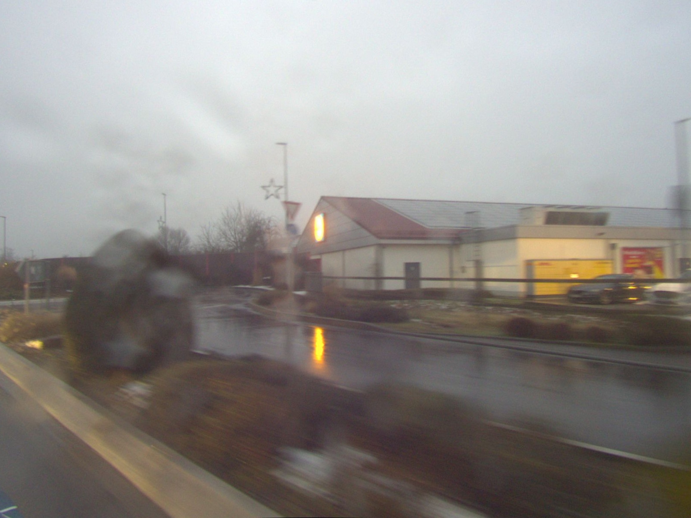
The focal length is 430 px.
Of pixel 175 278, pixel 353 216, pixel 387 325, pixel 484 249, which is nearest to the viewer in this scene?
pixel 175 278

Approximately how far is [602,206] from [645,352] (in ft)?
77.0

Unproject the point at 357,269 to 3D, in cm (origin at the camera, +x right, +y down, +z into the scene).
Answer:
(86, 73, 3141)

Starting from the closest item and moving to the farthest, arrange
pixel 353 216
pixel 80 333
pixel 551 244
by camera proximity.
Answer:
pixel 80 333 → pixel 551 244 → pixel 353 216

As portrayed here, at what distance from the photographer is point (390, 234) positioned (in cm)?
2865

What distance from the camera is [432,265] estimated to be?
2922cm

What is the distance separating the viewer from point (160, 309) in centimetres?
534

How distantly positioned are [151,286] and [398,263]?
2380 cm

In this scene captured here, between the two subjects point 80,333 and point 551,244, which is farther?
point 551,244

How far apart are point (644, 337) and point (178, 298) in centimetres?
805

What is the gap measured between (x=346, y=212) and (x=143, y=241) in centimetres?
2877

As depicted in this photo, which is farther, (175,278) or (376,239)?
(376,239)

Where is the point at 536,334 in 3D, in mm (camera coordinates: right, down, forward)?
(3974, 1531, 9331)

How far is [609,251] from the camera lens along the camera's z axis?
26640 millimetres

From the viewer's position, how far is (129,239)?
5.57 m

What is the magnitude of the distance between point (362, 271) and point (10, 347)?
80.1 ft

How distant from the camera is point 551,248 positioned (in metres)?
25.4

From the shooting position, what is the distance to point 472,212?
2724 centimetres

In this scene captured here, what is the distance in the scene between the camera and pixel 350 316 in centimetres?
1169

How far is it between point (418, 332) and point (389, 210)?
27.6 metres

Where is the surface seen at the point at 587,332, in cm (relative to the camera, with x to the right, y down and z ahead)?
(457, 135, 856)

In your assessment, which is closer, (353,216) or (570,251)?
(570,251)

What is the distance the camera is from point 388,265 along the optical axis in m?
28.1
